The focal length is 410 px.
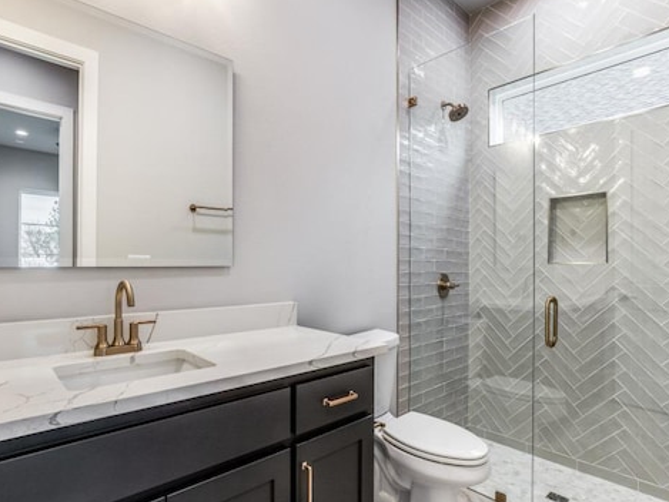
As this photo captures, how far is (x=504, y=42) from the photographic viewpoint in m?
2.77

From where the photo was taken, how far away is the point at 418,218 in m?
2.58

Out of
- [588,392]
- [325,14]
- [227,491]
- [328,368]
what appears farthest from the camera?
[588,392]

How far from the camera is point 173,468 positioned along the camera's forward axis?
85cm

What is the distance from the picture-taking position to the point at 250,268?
167 centimetres

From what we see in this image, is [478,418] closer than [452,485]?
No

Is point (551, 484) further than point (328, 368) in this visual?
Yes

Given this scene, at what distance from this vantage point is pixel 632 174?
2428 mm

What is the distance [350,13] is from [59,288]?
6.23 feet

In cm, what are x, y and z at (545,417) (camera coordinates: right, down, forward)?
(123, 99, 253)

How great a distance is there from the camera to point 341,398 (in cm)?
125

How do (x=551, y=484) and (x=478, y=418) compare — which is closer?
(x=551, y=484)

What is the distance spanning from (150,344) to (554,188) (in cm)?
237

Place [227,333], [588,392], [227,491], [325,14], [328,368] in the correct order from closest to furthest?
1. [227,491]
2. [328,368]
3. [227,333]
4. [325,14]
5. [588,392]

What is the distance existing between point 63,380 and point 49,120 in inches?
30.5

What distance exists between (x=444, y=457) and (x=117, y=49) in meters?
1.89

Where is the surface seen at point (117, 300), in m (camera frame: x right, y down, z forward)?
(-0.67, 0.15, 1.20)

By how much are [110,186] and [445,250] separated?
6.77ft

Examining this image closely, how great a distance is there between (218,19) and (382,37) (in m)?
1.09

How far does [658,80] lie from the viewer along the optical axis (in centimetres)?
244

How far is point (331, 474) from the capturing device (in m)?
1.22

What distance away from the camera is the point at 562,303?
2.57 m

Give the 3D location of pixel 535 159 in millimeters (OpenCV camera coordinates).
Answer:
(1142, -520, 2574)
